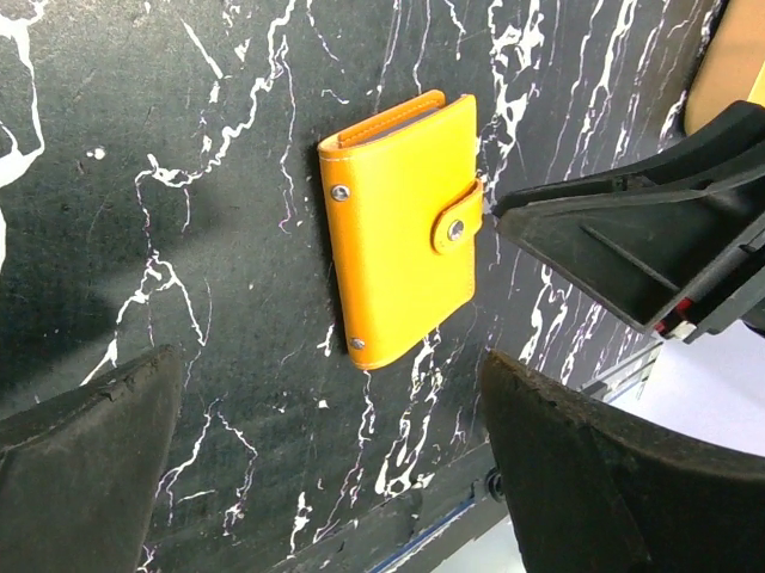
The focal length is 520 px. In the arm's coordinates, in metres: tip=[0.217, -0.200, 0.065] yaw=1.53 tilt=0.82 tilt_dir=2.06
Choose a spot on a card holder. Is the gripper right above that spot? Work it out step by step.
Card holder: at (403, 188)
Spot straight below the gripper: (230, 290)
Error right in the picture ≈ 0.068 m
Error up in the picture ≈ 0.027 m
Picture right, in the arm's axes = (cos(yaw), sin(yaw)) = (cos(1.53), sin(1.53)) = (0.041, 0.999)
Picture up, in the arm's axes = (-sin(yaw), cos(yaw)) = (-0.999, 0.041)
Move = error right · picture right + error up · picture up = 0.068 · (0.041, 0.999) + 0.027 · (-0.999, 0.041) = (-0.024, 0.069) m
Target = tip + move = (0.217, -0.200) + (-0.024, 0.069) = (0.193, -0.131) m
Distance to move = √((-0.024)² + 0.069²) = 0.073 m
Lined up (within 0.02 m)? 0.073 ≥ 0.02, so no
